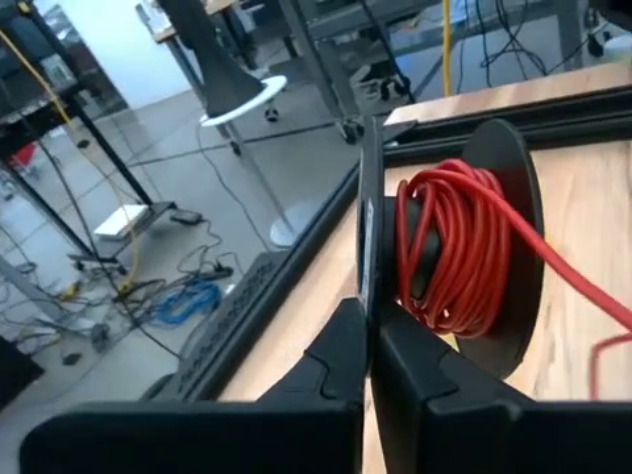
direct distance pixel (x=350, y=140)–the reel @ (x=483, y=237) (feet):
8.4
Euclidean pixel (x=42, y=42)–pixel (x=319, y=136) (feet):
5.3
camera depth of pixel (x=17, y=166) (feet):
7.7
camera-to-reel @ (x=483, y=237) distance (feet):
0.3
